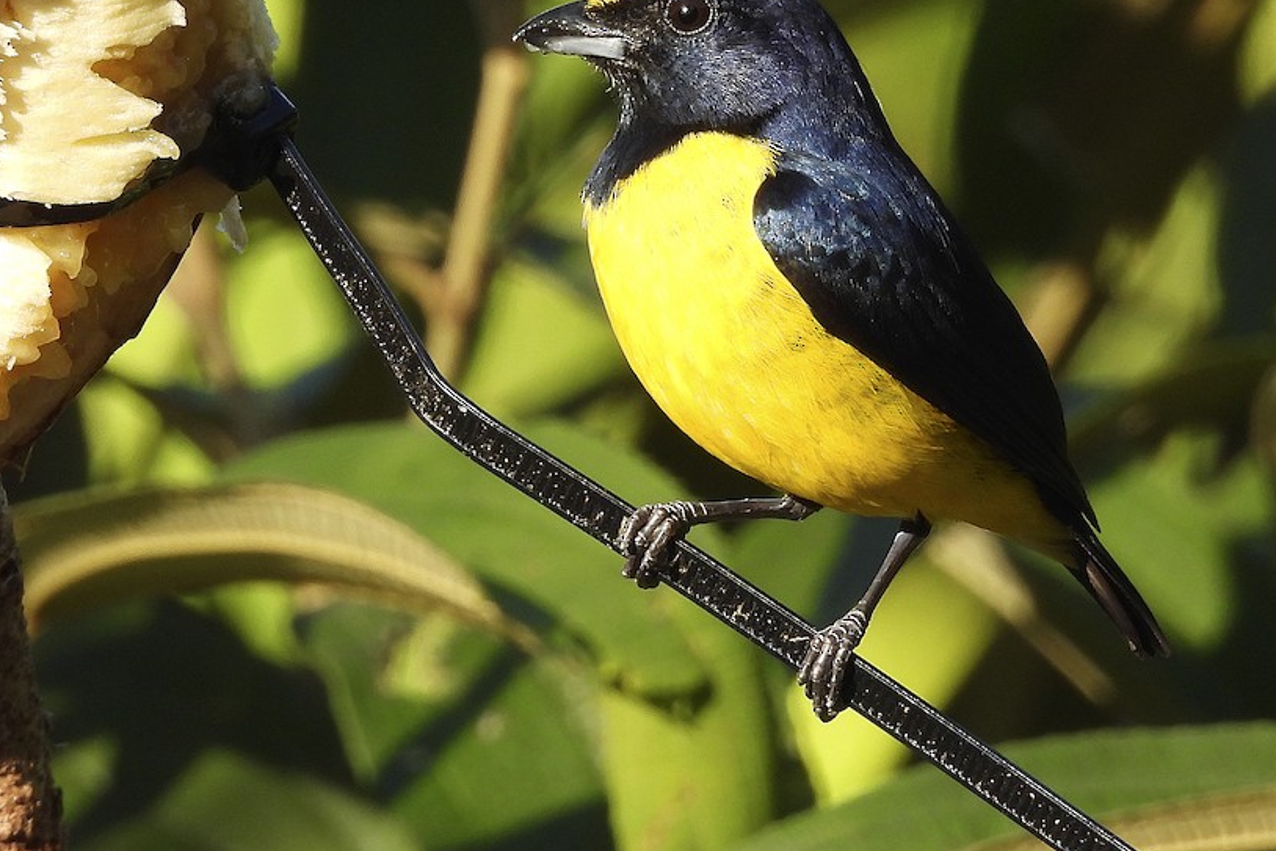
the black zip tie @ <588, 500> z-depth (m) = 0.32
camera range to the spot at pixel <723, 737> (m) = 0.49
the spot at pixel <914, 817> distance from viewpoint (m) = 0.44
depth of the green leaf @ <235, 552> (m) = 0.47
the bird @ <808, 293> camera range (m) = 0.39
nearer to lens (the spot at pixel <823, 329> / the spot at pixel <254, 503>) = spot at pixel <823, 329>
